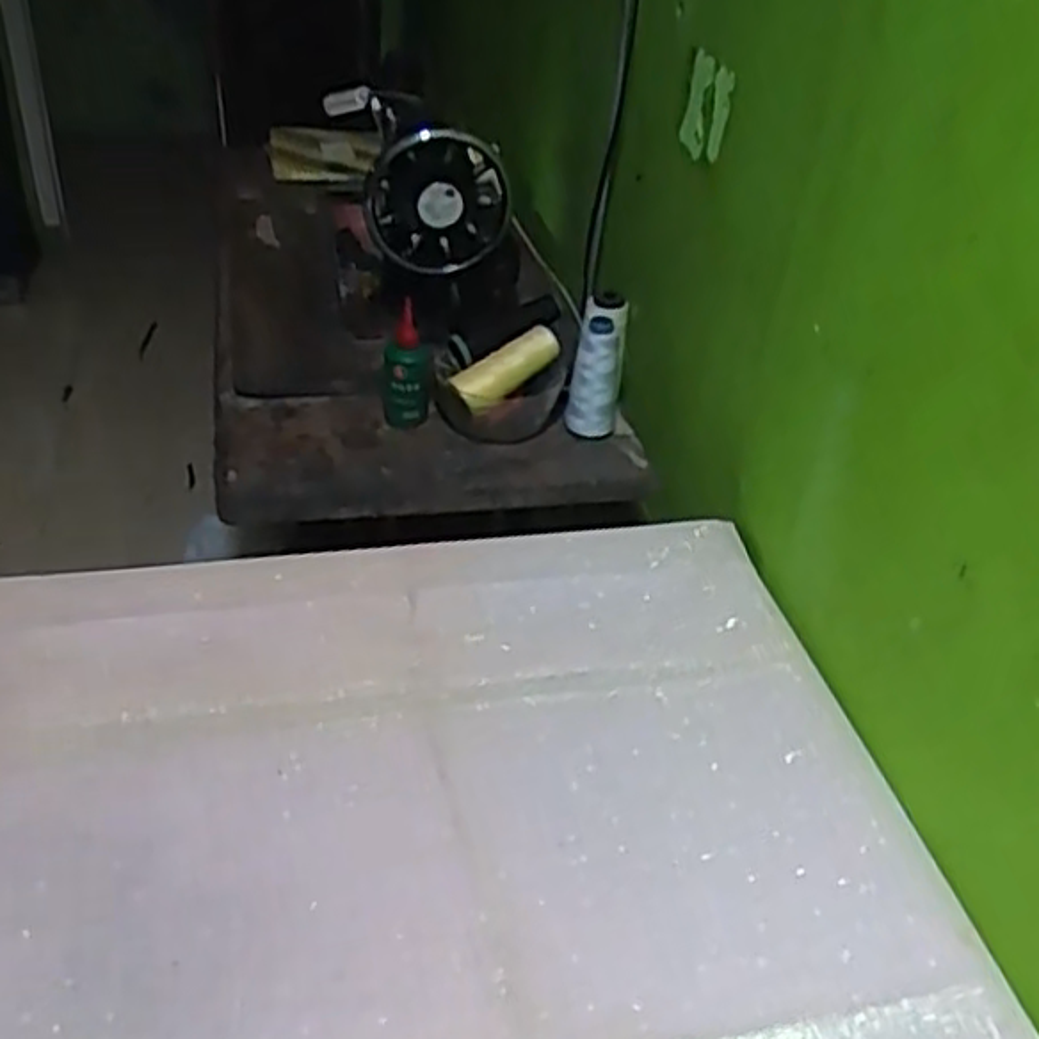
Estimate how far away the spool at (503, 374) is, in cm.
100.1
